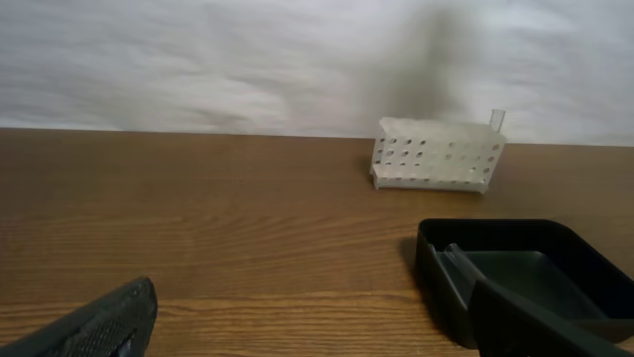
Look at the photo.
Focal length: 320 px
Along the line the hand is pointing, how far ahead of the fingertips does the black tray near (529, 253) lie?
23.7 centimetres
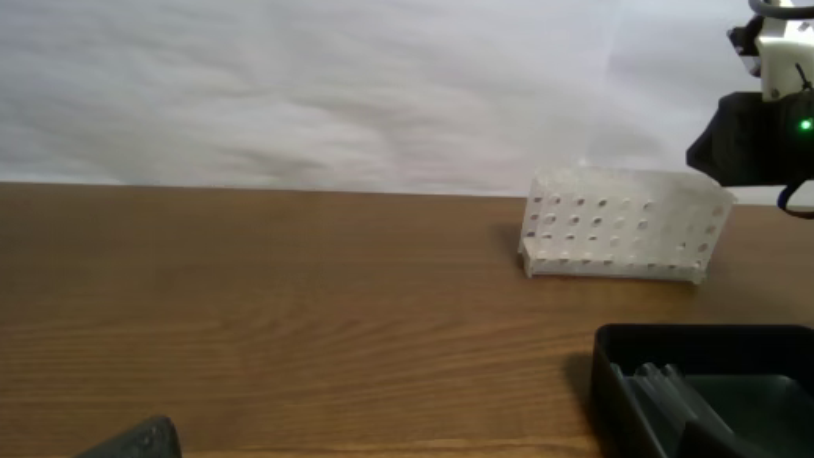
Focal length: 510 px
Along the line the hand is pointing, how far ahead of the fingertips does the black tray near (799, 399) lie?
22.1 centimetres
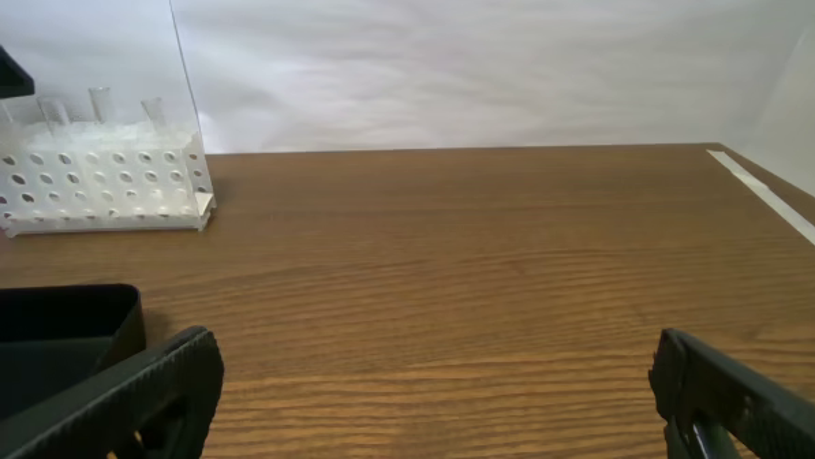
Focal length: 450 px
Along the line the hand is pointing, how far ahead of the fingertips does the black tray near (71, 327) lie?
13.2 centimetres
